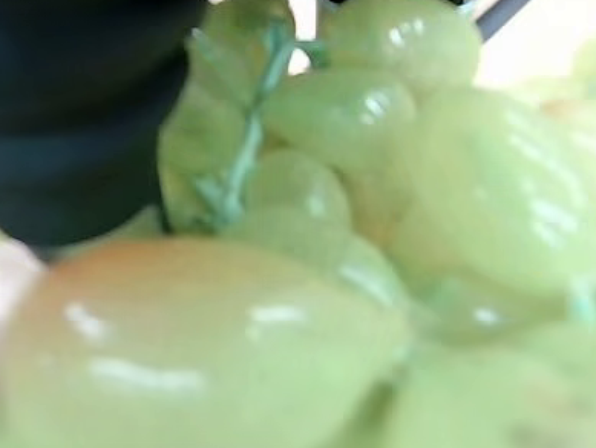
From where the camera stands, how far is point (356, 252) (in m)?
0.109

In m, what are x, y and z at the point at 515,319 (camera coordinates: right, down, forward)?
(0.049, 0.021, 0.113)

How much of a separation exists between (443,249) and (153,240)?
0.223ft

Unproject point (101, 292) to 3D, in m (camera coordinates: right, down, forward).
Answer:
(-0.037, 0.013, 0.090)

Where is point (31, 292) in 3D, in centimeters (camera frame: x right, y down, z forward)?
(-4.9, 1.3, 8.8)

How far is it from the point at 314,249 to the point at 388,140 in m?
0.033

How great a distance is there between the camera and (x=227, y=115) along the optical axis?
114 mm

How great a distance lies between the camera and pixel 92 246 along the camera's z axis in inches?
3.73

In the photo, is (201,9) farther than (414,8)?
No

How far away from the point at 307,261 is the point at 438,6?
2.97 inches

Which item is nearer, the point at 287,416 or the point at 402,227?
the point at 287,416

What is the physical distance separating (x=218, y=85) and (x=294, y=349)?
63 millimetres

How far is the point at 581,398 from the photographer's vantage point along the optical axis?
101 millimetres

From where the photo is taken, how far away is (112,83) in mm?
65

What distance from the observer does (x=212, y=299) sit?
0.296 ft

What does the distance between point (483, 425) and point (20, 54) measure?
0.100 meters

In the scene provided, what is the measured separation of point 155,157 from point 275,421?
5.2 centimetres

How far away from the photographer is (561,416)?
98mm

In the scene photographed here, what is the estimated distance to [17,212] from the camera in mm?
73

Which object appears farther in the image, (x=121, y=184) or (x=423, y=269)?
(x=423, y=269)

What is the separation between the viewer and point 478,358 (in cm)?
10.6
